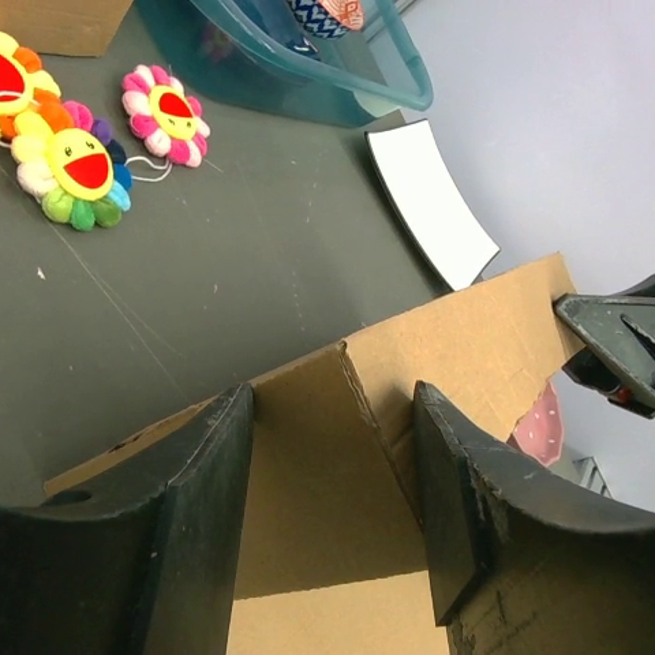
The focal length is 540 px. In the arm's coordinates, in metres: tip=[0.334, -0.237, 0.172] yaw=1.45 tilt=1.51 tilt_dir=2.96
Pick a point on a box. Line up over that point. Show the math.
Box: pixel (330, 580)
Where the gripper would land: (331, 397)
Error right in the image: about 0.019 m
Error up in the image: about -0.043 m
Image right, in the arm's axes = (cos(yaw), sin(yaw)) = (cos(1.45), sin(1.45)) = (0.121, 0.993)
Image up, in the arm's axes = (-sin(yaw), cos(yaw)) = (-0.993, 0.121)
Move = error right * image right + error up * image up = 0.019 * (0.121, 0.993) + (-0.043) * (-0.993, 0.121) = (0.045, 0.014) m
Goal = tip + move = (0.334, -0.237) + (0.045, 0.014) = (0.379, -0.223) m
Length of the move = sqrt(0.045^2 + 0.014^2) = 0.047 m
Lined up before moving (within 0.02 m)? 0.047 >= 0.02, so no
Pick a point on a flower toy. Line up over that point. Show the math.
Flower toy: pixel (73, 171)
Where the gripper would land: (331, 397)
Error right in the image: about -0.062 m
Error up in the image: about 0.163 m
Image right, in the arm's axes = (cos(yaw), sin(yaw)) = (cos(1.45), sin(1.45)) = (0.121, 0.993)
Image up, in the arm's axes = (-sin(yaw), cos(yaw)) = (-0.993, 0.121)
Move = error right * image right + error up * image up = -0.062 * (0.121, 0.993) + 0.163 * (-0.993, 0.121) = (-0.169, -0.042) m
Goal = tip + move = (0.334, -0.237) + (-0.169, -0.042) = (0.165, -0.279) m
Length of the move = sqrt((-0.169)^2 + (-0.042)^2) = 0.174 m
Lined up before moving (within 0.02 m)? 0.174 >= 0.02, so no
